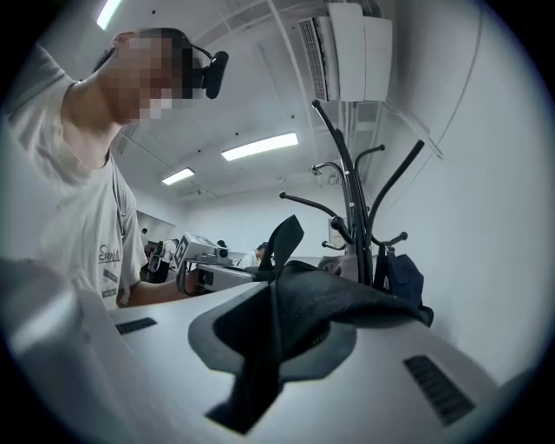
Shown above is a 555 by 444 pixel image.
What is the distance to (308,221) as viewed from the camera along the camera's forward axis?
8.478 feet

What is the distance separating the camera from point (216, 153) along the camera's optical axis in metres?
2.421

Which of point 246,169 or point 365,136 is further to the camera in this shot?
point 246,169

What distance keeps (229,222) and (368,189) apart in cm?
322.8

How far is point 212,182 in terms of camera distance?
320.9 centimetres

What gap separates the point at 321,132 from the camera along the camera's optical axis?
5.750 feet

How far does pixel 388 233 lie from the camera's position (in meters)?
1.613

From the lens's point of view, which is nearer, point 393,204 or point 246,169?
point 393,204

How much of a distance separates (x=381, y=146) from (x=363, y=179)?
8.033ft

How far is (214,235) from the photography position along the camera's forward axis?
10.562ft

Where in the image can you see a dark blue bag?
[404, 277]

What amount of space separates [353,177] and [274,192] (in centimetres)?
279.4

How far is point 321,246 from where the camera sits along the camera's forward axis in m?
2.361

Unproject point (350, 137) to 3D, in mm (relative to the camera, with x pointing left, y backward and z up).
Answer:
(-1048, -1586, 1195)

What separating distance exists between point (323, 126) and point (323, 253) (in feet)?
7.043

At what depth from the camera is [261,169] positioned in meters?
2.719

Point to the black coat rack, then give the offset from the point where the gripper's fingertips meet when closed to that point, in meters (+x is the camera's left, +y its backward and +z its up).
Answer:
(355,207), offset (-0.185, -0.173, 0.081)

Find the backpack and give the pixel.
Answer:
(337, 300)

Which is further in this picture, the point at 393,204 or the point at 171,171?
the point at 171,171

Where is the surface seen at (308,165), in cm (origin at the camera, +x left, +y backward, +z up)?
(-58.8, -246.3, 108.0)
